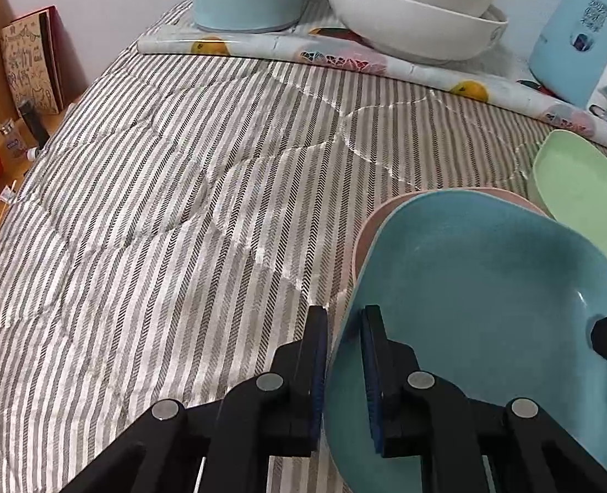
Which is the closer of the two, the spot at pixel (326, 297) or the spot at pixel (198, 191)?

the spot at pixel (326, 297)

Is the spot at pixel (266, 238) less than 0.09 metres out from the lens?

no

Distance of the spot at pixel (550, 374) from the lens (meters)? Round it.

approx. 0.13 metres

